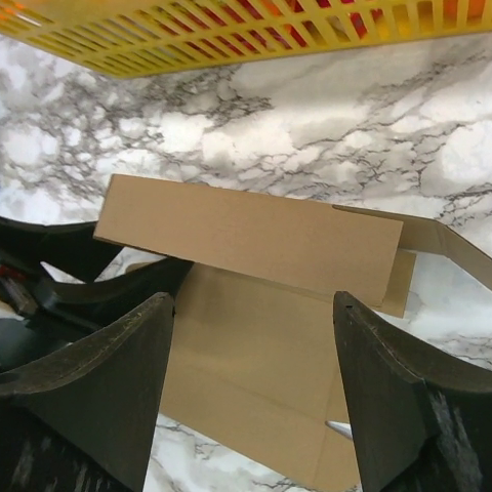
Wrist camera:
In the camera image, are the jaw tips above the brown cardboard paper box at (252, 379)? Yes
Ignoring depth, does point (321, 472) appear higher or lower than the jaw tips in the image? Lower
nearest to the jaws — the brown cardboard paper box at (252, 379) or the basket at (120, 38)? The brown cardboard paper box
